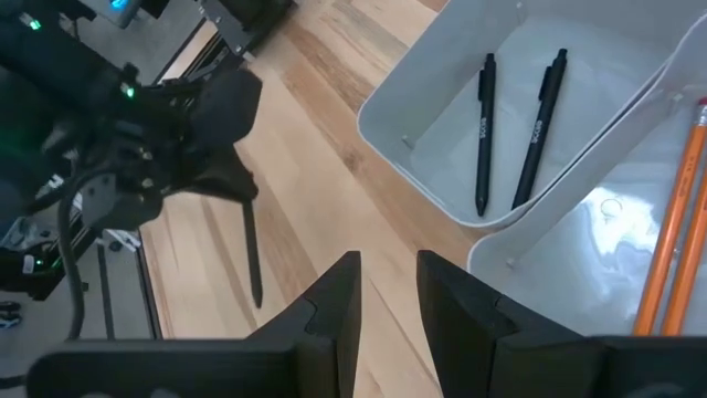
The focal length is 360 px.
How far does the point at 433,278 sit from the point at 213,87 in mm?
231

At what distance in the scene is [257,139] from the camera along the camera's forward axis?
1.527 feet

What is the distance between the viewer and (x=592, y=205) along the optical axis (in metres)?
0.24

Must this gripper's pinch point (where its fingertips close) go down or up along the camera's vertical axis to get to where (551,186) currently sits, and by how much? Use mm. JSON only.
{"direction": "up", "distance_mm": 27}

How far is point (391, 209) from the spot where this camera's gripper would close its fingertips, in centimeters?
22.2

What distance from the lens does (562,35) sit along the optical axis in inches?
11.36

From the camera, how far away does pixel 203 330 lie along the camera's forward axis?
16.33 inches

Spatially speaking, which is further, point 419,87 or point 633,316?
point 419,87

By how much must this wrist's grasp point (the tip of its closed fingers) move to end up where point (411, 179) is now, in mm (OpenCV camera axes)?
(27, -33, 124)

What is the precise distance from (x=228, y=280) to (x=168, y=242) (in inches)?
5.86

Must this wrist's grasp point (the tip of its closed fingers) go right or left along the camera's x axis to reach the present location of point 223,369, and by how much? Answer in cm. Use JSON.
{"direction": "left", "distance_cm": 2.4}

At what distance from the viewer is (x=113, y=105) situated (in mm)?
240

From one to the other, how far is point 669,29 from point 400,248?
23.8 cm

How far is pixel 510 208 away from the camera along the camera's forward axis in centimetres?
27.1

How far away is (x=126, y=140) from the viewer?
0.789ft

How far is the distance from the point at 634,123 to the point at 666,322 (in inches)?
4.62

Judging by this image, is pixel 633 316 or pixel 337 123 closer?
pixel 633 316

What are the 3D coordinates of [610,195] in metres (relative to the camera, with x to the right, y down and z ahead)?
(0.172, -0.004, 0.239)

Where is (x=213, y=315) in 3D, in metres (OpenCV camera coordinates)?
(-0.162, 0.132, 0.413)

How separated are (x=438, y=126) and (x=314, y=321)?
0.947 feet

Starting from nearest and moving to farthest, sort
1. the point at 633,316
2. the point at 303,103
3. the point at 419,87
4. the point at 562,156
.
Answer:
1. the point at 633,316
2. the point at 562,156
3. the point at 419,87
4. the point at 303,103

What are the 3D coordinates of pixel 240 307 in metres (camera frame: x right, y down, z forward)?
(-0.125, 0.117, 0.394)

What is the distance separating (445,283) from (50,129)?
26.0cm

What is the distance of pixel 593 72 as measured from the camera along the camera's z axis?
26.8 centimetres

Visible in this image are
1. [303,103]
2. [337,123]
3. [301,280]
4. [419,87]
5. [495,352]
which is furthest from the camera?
[303,103]

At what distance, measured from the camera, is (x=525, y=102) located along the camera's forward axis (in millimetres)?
289

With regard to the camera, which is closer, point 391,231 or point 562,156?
point 562,156
